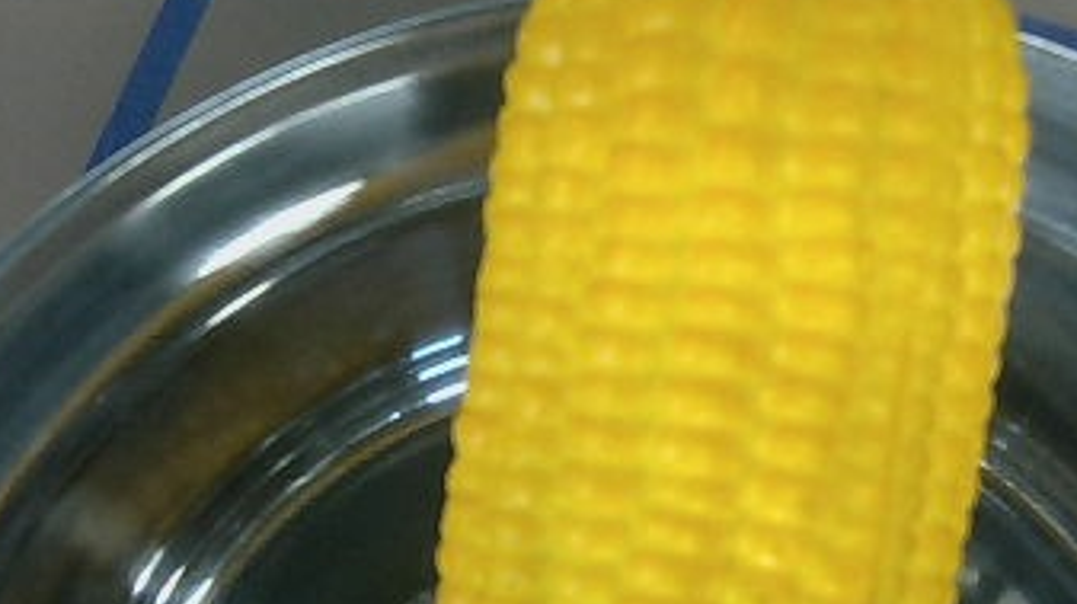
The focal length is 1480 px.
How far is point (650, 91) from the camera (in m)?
0.131
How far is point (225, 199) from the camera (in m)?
0.195
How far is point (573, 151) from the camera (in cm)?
13.4
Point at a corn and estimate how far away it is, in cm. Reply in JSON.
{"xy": [759, 164], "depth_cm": 12.8}
